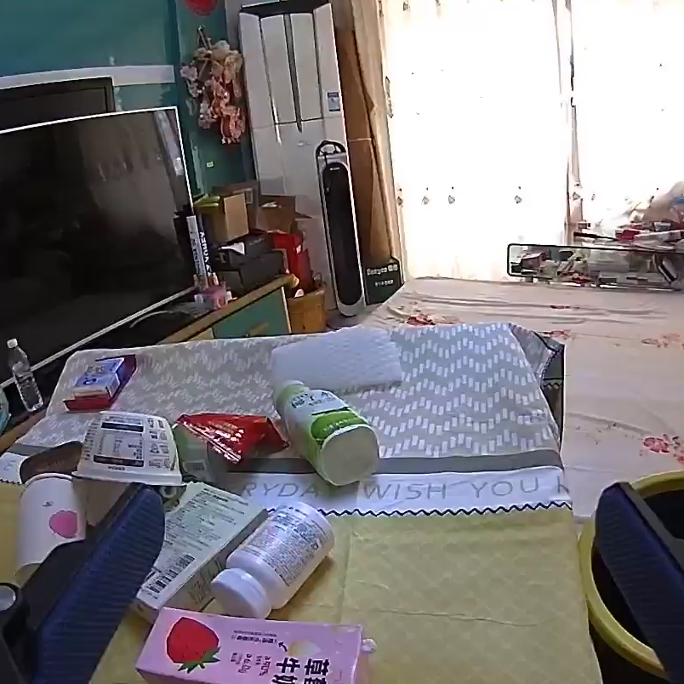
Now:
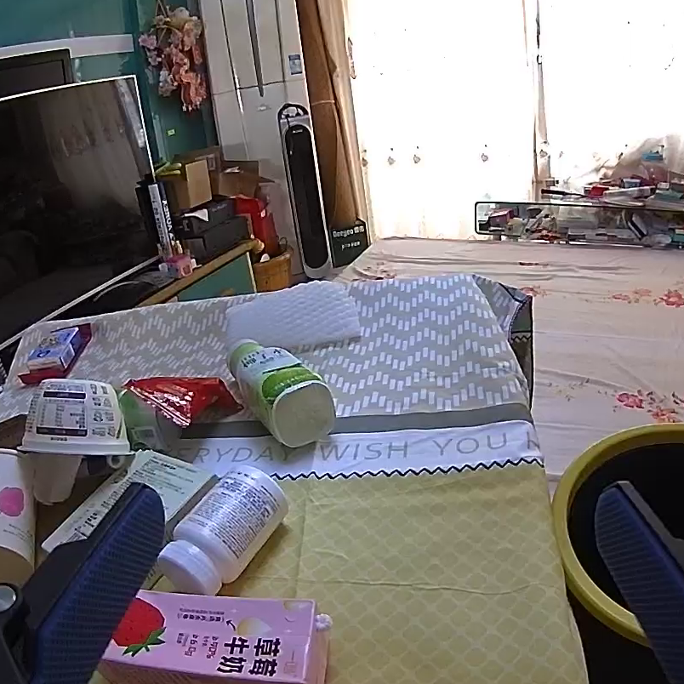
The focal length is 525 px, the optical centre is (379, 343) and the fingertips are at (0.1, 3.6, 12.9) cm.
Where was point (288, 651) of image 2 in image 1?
[336, 671]
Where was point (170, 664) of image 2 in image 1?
[224, 680]
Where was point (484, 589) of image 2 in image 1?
[515, 621]
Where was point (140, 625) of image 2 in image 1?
[195, 644]
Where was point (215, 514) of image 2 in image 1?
[268, 545]
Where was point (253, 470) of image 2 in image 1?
[303, 505]
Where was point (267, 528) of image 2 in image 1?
[315, 559]
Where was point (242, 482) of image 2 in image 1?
[294, 517]
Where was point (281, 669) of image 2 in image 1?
out of view
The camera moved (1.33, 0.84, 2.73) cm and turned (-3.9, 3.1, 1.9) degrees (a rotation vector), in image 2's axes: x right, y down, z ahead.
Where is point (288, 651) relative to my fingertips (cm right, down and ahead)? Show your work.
In image 1: (336, 671)
Lens distortion: too large to triangulate
Estimated depth ≈ 20.7 cm
Right of the camera ≈ -4.1 cm
Down from the camera ≈ 14.0 cm
From the fingertips = (right, down, depth) - fingertips = (-4.1, 14.0, 20.7) - (0.1, 3.6, 12.9) = (-4.2, 10.4, 7.8) cm
Between the fingers? no
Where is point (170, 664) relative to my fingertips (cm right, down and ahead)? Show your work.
In image 1: (224, 680)
Lens distortion: too large to triangulate
Estimated depth ≈ 19.9 cm
Right of the camera ≈ -9.8 cm
Down from the camera ≈ 15.1 cm
From the fingertips = (right, down, depth) - fingertips = (-9.8, 15.1, 19.9) - (0.1, 3.6, 12.9) = (-9.9, 11.5, 7.0) cm
Between the fingers? no
